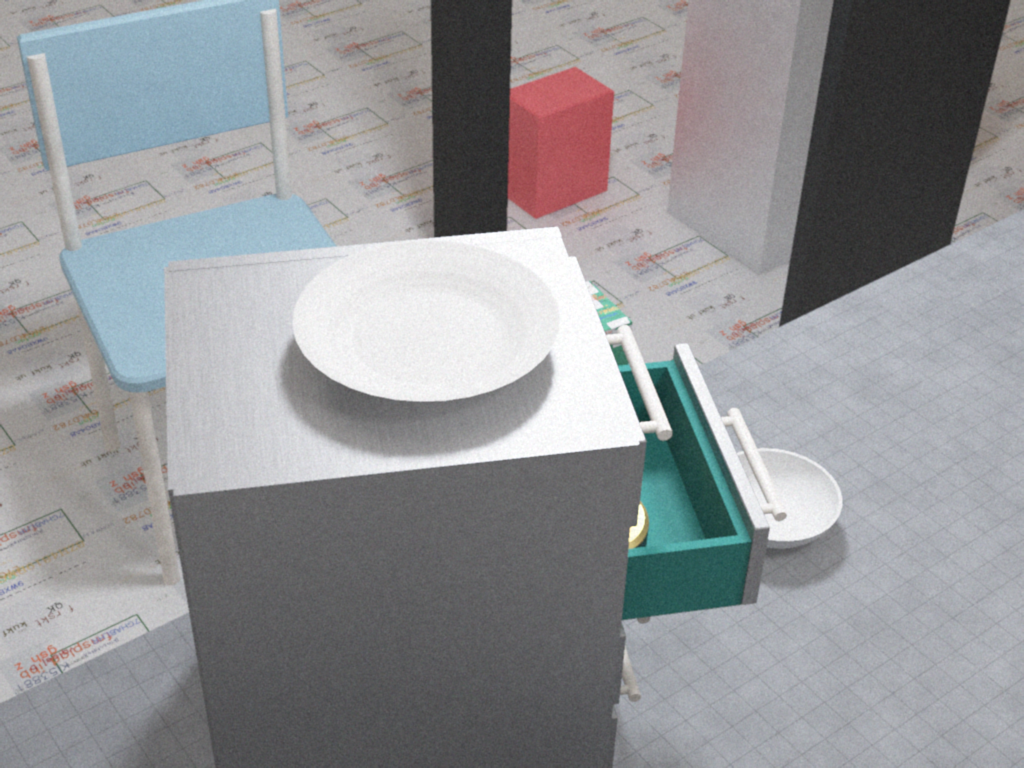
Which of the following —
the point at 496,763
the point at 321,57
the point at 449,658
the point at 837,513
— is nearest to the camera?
the point at 449,658

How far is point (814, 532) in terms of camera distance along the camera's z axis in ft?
4.982

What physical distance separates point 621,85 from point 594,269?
33.74 inches

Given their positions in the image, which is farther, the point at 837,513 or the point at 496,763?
the point at 837,513

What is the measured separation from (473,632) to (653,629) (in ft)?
1.225

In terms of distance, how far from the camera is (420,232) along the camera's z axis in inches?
136.02

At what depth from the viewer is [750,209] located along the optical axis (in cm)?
328.9

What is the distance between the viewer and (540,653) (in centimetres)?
112.9

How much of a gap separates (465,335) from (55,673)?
1609 mm

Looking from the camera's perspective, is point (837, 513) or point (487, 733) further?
point (837, 513)

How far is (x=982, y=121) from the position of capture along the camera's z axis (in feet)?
12.810

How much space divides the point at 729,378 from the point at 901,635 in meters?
0.401

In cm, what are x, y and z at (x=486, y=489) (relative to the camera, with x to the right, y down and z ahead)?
(-1.7, 7.1, 101.1)

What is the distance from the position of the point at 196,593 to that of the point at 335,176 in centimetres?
269.7

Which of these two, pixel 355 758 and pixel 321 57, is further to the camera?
pixel 321 57

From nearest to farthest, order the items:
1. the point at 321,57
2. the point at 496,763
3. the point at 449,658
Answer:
the point at 449,658
the point at 496,763
the point at 321,57

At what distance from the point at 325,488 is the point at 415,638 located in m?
0.168

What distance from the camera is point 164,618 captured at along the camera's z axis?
2543 millimetres

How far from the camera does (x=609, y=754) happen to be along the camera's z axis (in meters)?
1.260

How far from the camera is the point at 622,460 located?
1018 mm

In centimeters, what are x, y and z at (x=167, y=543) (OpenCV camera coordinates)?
(-58.0, 26.8, 253.8)

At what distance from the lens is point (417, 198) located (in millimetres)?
3565

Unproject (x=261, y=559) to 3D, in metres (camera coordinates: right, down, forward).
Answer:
(-0.168, 0.118, 1.013)
